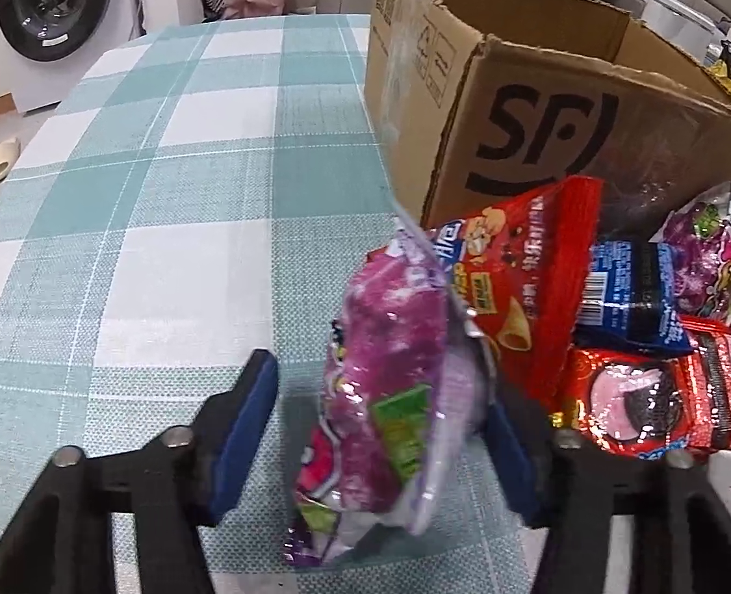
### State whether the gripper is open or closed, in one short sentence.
The gripper is open.

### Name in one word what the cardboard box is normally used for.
Shipping

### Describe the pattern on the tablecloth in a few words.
Teal and white checks

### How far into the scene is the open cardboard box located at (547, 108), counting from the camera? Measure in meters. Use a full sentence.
The depth at the open cardboard box located at (547, 108) is 0.113 m.

